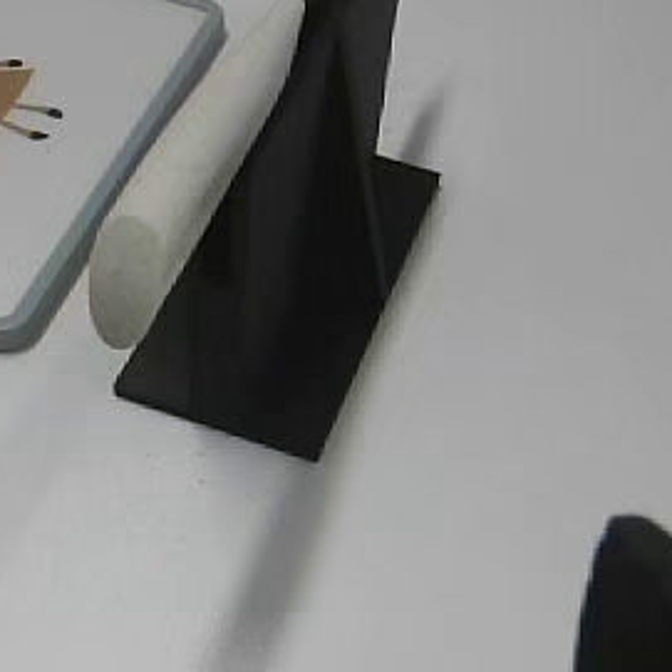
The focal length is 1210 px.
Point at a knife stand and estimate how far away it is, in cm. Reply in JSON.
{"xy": [254, 345], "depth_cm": 40.8}
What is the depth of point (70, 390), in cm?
43.3
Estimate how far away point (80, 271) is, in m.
0.470
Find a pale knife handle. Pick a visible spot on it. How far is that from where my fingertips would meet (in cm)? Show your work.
Where the fingertips would meet: pixel (278, 623), depth ≈ 12.1 cm
Pale knife handle: pixel (150, 234), depth ≈ 27.9 cm
Forward = object depth - fingertip depth = 27.9 - 12.1 = 15.8 cm
Right of the fingertips ≈ -3.1 cm
Down from the fingertips ≈ -5.6 cm
Total distance = sqrt(forward^2 + right^2 + down^2) = sqrt(15.8^2 + (-3.1)^2 + (-5.6)^2) = 17.0 cm
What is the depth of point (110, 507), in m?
0.403
